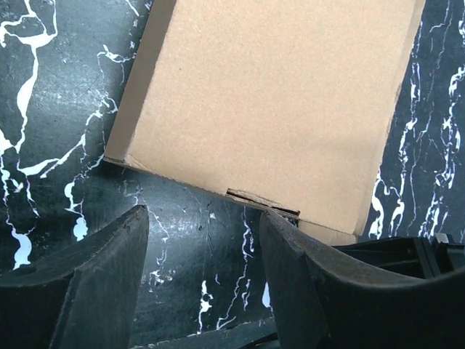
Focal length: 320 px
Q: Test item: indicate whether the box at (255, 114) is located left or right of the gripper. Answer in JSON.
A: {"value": "right"}
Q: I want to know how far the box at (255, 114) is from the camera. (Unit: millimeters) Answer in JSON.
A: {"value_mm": 183}
